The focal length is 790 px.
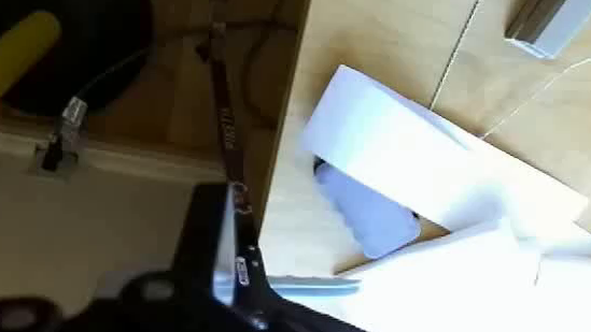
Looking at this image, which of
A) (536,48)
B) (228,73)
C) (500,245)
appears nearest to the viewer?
(536,48)

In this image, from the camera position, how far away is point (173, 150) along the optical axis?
1.500 metres

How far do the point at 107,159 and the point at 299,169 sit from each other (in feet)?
2.696

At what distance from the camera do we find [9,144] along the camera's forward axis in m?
1.400

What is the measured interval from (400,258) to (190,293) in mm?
622

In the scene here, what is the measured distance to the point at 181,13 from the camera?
1383 mm

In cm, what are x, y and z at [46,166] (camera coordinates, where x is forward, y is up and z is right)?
(137.7, 0.1, -43.2)

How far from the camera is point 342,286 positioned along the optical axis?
71.7 cm

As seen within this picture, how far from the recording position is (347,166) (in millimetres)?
672

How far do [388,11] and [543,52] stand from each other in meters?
0.127

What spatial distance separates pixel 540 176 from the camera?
0.708m

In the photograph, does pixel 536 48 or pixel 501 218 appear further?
pixel 501 218

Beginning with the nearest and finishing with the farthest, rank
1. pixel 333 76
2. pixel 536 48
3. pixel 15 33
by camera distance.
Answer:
1. pixel 536 48
2. pixel 333 76
3. pixel 15 33

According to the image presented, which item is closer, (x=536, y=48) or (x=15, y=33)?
(x=536, y=48)

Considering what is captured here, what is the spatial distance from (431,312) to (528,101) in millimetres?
219

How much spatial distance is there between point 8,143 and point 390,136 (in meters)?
0.941

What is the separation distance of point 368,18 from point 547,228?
0.264 meters

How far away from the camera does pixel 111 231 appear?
1.292m

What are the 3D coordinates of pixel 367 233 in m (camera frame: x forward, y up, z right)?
(0.712, -0.060, 0.065)

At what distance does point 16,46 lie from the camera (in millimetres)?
1167

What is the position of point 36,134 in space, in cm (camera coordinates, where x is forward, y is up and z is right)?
(141.5, 5.7, -46.4)

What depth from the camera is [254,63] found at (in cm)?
142.5

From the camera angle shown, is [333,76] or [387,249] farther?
[387,249]
